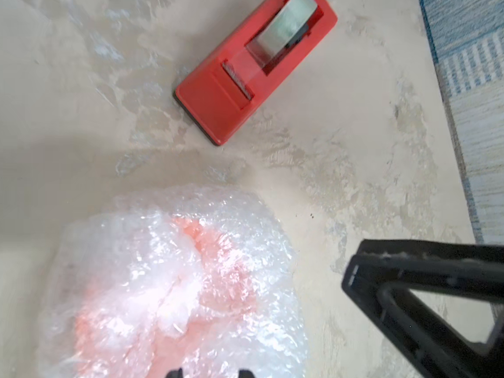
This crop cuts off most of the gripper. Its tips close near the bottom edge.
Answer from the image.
Looking down the gripper's axis, how far ahead of the tips is the bubble wrap at x=243, y=312? Tell me briefly.
Answer:
7.3 cm along the approach axis.
Is the gap between the fingertips and the orange bowl at x=200, y=237 smaller than 17 cm? True or false?
Answer:
true
In this wrist-cam shot, is the bubble wrap at x=243, y=312 on the left or the right side of the fingers? Tell me briefly.
Answer:
Right, I think.
